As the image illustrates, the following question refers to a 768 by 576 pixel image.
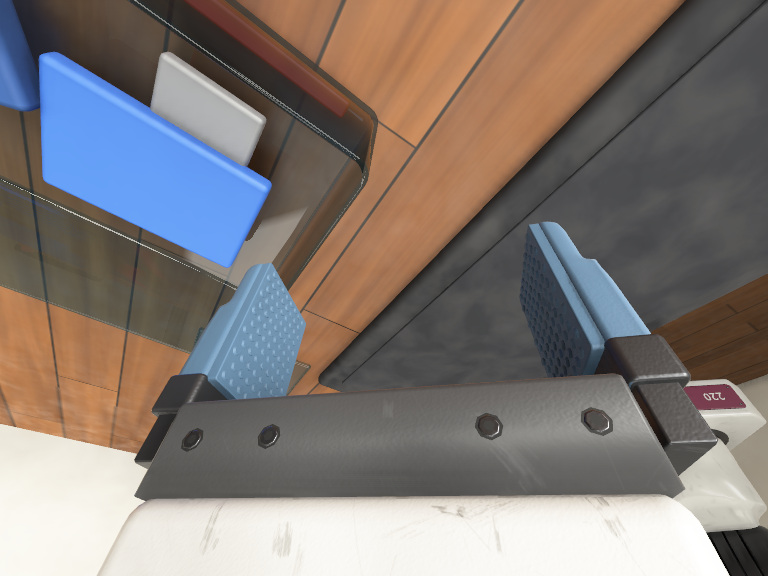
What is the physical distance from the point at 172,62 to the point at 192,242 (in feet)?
0.390

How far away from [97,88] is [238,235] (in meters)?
0.108

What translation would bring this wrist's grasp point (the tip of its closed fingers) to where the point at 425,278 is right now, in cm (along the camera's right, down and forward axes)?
(3.2, -0.6, 16.4)

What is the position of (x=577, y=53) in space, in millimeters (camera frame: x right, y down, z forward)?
(112, -135, 186)

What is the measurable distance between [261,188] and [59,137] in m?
0.122

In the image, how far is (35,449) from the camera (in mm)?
1633

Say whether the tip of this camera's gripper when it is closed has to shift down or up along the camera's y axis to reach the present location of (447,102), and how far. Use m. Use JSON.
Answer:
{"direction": "up", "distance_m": 0.116}

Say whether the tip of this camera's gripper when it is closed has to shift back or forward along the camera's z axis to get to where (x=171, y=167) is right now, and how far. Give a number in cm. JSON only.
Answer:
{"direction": "forward", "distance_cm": 7.8}

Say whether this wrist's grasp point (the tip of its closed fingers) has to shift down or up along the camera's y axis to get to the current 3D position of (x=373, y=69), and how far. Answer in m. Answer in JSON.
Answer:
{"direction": "up", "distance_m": 0.130}

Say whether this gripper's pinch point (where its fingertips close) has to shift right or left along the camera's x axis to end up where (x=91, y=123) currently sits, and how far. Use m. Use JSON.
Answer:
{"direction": "left", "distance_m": 0.181}

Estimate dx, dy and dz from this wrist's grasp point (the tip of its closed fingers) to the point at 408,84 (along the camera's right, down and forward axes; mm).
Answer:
(9, -124, 69)

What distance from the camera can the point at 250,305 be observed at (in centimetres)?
11.0

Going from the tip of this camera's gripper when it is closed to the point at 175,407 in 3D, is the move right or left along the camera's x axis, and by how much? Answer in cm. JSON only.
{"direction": "left", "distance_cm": 6.0}

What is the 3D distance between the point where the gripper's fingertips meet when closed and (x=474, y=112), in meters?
0.146

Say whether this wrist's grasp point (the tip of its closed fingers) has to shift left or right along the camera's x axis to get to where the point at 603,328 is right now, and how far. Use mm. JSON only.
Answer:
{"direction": "right", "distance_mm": 44}

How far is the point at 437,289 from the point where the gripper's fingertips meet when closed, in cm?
17.6

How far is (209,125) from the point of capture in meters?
0.199

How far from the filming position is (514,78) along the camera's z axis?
0.196 meters

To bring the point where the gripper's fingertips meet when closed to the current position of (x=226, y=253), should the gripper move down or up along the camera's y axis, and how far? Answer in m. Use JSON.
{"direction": "up", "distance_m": 0.025}

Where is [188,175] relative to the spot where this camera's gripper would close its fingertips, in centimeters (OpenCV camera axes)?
(-13.5, -7.1, 8.1)
